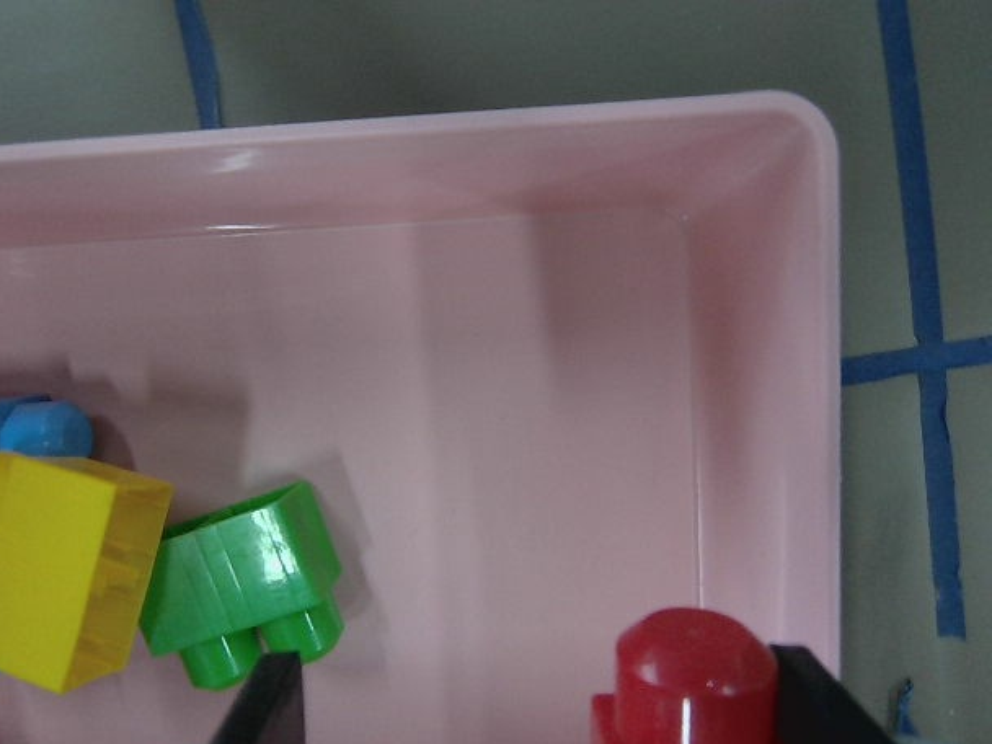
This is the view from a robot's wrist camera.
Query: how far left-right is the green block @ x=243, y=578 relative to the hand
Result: left 3.5 inches
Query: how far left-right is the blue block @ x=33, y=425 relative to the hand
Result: left 6.3 inches
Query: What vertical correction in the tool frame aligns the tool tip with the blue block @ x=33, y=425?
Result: up 1.5 inches
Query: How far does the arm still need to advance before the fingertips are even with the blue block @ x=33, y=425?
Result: approximately 3.8 inches
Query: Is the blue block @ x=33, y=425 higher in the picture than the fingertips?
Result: yes
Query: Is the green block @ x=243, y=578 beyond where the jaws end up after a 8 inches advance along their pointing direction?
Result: no
